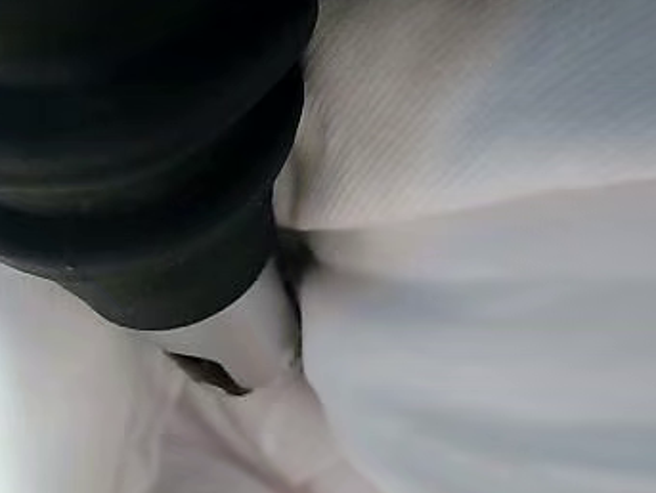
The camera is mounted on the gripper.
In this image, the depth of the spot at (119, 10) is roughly fifty-eight millimetres.
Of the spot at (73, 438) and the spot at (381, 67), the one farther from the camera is the spot at (73, 438).
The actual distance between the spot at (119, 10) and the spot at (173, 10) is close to five millimetres.
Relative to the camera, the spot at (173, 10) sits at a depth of sixty-one millimetres.
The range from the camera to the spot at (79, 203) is sixty-nine millimetres.
